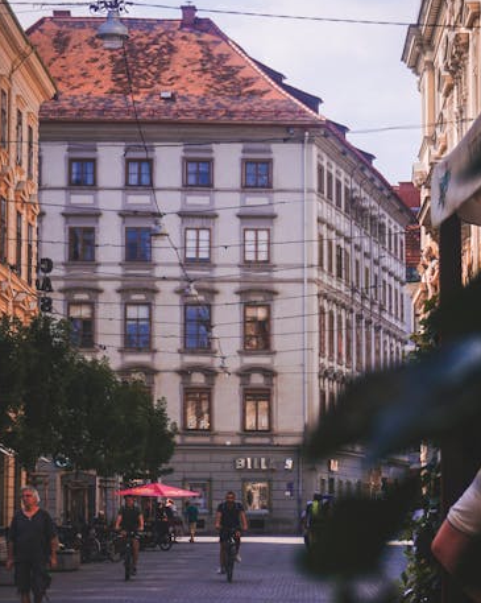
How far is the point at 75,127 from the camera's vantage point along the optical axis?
66843 mm

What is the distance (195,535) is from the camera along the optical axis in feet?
222

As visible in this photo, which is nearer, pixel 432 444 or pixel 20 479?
pixel 432 444

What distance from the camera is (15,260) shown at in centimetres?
4640

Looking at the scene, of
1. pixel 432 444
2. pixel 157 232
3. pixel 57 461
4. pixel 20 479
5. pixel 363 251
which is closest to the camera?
pixel 432 444

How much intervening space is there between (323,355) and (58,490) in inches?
548

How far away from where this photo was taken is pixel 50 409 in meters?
34.8

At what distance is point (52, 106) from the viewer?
67.4 meters

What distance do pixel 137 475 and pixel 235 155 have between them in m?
18.4

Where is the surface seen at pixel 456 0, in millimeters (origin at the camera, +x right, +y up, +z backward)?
(4687, 6517, -37088)

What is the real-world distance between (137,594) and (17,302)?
2249 centimetres

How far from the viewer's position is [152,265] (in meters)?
67.1

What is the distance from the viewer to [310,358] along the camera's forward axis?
67.5 metres

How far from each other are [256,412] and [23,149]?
21676 mm

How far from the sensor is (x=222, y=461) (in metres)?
67.0

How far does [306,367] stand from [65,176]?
39.6 ft

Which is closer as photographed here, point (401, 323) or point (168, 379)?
point (168, 379)

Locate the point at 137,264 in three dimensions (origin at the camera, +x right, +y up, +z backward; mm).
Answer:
(-4019, 1443, -67063)

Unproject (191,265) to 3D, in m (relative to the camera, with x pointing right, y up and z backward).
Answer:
(-1.91, 1.40, -67.28)

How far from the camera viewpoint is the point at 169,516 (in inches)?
2211

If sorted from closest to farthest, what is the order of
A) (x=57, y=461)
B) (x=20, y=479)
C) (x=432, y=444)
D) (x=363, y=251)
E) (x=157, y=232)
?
(x=432, y=444) < (x=57, y=461) < (x=20, y=479) < (x=157, y=232) < (x=363, y=251)

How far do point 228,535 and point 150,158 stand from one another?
39121mm
